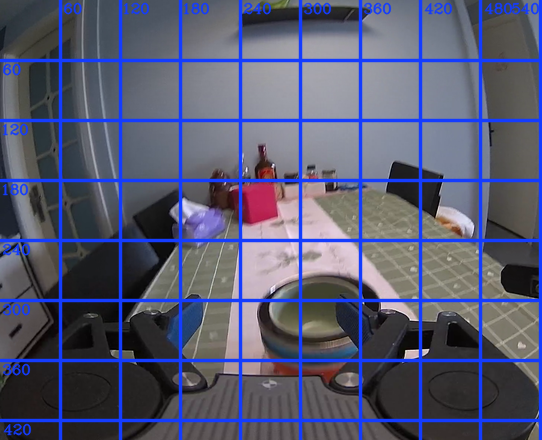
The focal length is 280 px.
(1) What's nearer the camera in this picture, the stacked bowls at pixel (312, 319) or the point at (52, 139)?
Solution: The stacked bowls at pixel (312, 319).
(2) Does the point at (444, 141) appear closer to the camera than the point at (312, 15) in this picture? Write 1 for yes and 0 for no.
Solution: 0
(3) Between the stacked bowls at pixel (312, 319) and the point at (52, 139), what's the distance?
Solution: 6.2 feet.
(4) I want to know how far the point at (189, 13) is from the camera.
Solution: 3.5 feet.
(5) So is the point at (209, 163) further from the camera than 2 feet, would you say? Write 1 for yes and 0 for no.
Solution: 1
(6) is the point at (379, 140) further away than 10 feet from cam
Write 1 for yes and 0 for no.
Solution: 0
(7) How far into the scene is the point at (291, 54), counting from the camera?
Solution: 3.8 feet.
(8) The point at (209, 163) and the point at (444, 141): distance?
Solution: 4.2 feet.
